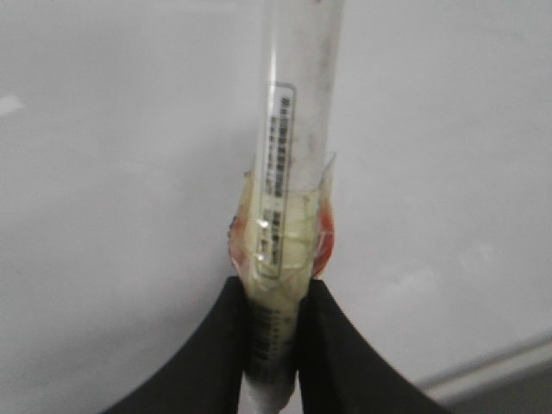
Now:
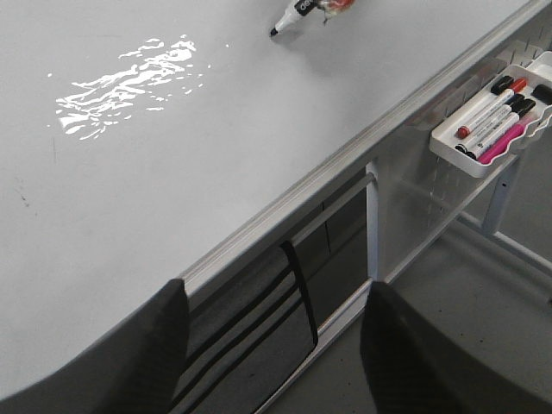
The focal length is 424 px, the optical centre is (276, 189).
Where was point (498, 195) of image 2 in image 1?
out of view
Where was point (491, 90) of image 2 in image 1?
out of view
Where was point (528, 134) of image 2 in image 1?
out of view
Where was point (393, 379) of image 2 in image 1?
on the gripper
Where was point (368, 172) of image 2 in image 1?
out of view
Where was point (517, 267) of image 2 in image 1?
out of view
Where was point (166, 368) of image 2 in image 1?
on the gripper
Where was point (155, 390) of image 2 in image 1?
on the gripper
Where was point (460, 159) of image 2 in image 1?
out of view
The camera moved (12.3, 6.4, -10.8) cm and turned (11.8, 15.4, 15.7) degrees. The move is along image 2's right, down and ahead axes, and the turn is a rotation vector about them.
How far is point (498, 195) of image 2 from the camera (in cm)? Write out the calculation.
Same point in image 1: out of view, so can't triangulate
Depth by eye ≈ 102.8 cm
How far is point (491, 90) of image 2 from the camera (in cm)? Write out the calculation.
Same point in image 1: out of view, so can't triangulate
Depth by eye ≈ 61.3 cm
